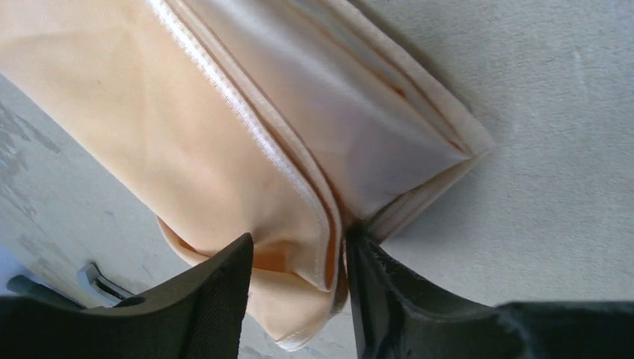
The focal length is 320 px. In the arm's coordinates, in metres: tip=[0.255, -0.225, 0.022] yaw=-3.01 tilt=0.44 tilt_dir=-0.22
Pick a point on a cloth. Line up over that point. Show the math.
Cloth: pixel (265, 119)
Going straight down, the gripper lands at: (305, 236)
Error right in the picture ≈ -0.013 m
Error up in the picture ≈ 0.058 m
Picture right, in the arm's axes = (cos(yaw), sin(yaw)) = (cos(-3.01), sin(-3.01)) = (-0.991, -0.131)
Picture up, in the arm's axes = (-sin(yaw), cos(yaw)) = (0.131, -0.991)
Move = error right · picture right + error up · picture up = -0.013 · (-0.991, -0.131) + 0.058 · (0.131, -0.991) = (0.020, -0.056) m
New position = tip + move = (0.255, -0.225) + (0.020, -0.056) = (0.275, -0.281) m
Length of the move = √(0.020² + (-0.056)²) = 0.059 m
Already lined up (within 0.02 m)? 0.059 ≥ 0.02, so no
